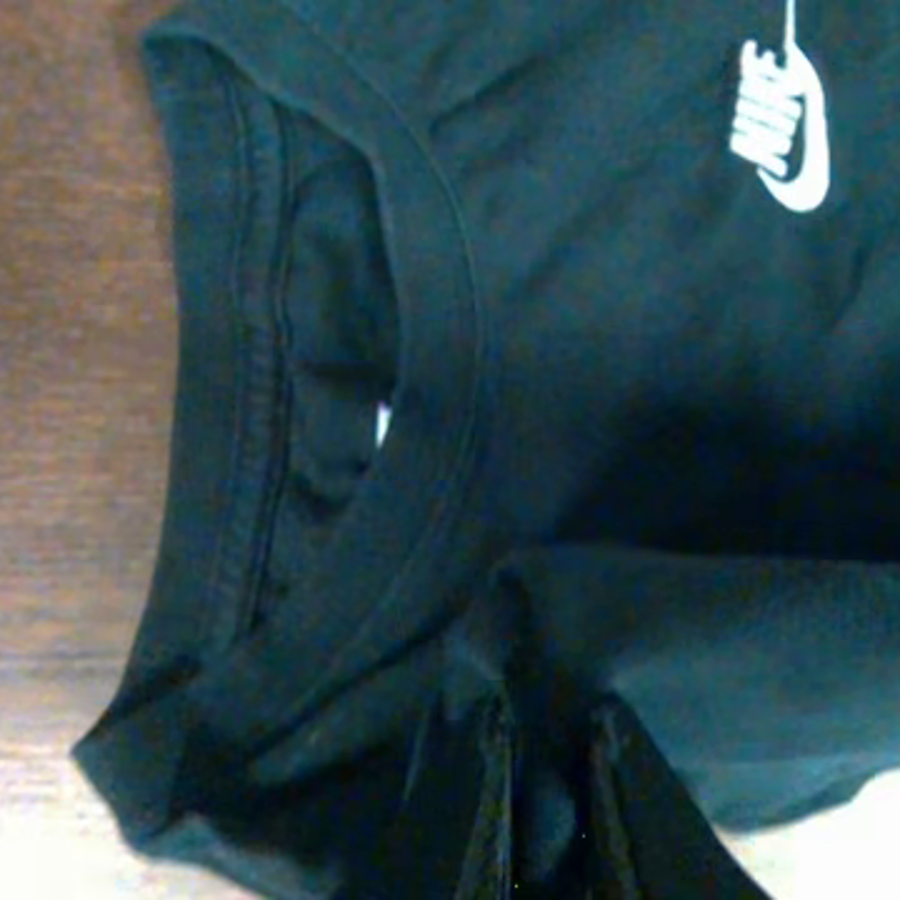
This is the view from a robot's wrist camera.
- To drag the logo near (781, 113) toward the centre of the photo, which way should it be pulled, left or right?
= left
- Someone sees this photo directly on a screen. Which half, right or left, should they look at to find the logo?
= right
